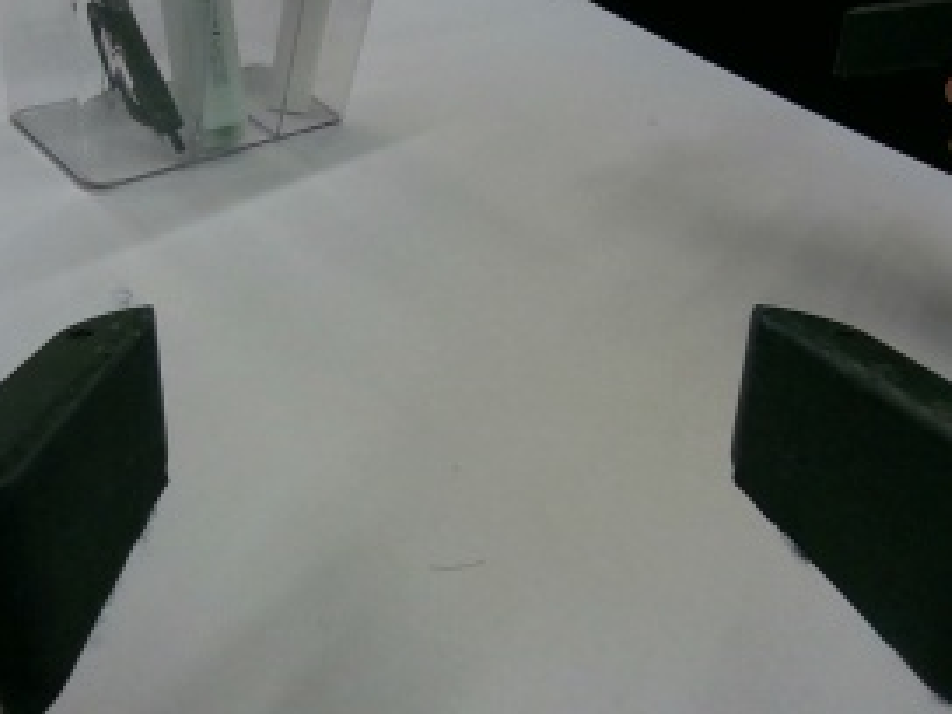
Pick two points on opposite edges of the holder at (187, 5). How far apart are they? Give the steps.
Actual size ≈ 13.3 cm
Opposite edges: (5, 31), (365, 31)
Apparent size = 365 - 5 = 360 px
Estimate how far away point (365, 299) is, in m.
0.252
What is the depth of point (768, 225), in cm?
37.2
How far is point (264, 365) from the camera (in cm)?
21.8
